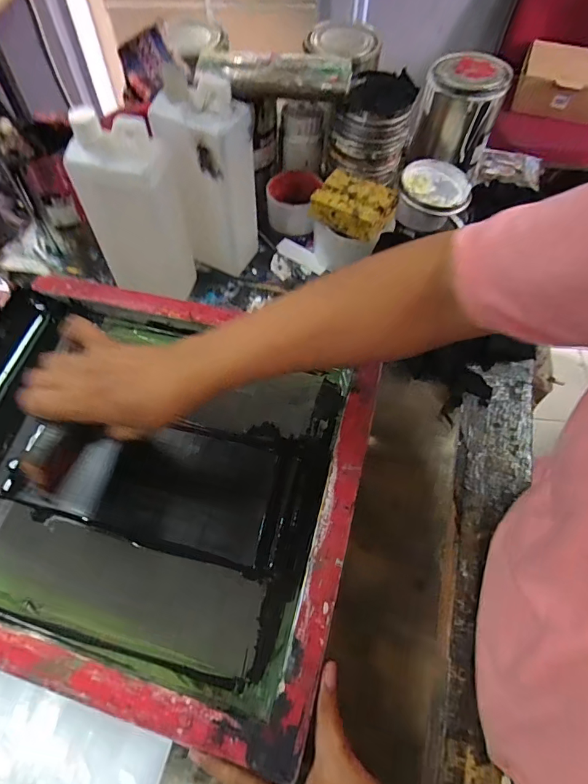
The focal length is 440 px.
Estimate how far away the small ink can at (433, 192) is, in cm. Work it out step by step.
Edge pixels: (398, 195), (471, 195)
Real size: about 10.4 cm
Apparent size = 471 - 398 = 73 px
Distance from the camera = focal length * real size / apparent size = 440 * 10.4 / 73 = 62.7 cm
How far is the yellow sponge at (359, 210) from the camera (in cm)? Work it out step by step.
Edge pixels: (313, 193), (391, 220)
Real size: about 10.7 cm
Apparent size = sqrt((391 - 313)^2 + (220 - 193)^2) = 83 px
Distance from the camera = focal length * real size / apparent size = 440 * 10.7 / 83 = 56.7 cm
